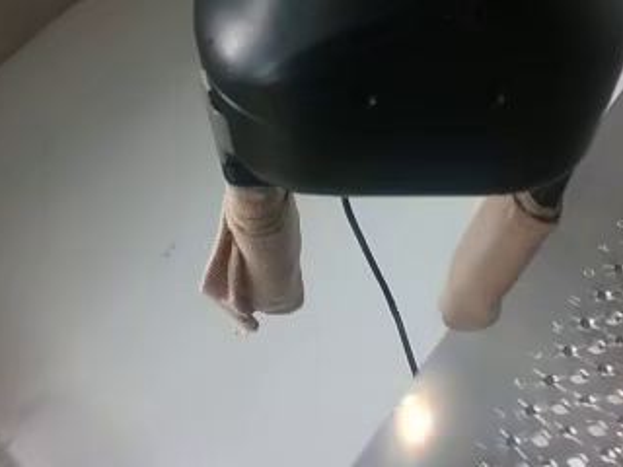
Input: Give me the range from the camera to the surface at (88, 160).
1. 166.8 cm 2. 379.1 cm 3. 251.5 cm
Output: 1.
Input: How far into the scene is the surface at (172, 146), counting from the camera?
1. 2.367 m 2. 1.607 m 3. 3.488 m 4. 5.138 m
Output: 2.
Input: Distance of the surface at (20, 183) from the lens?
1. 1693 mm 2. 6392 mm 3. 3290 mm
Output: 1.
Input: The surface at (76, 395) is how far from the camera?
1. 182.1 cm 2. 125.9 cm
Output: 2.
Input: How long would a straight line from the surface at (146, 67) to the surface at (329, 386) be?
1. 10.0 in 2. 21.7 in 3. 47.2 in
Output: 3.
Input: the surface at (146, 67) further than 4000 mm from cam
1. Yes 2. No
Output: 2.
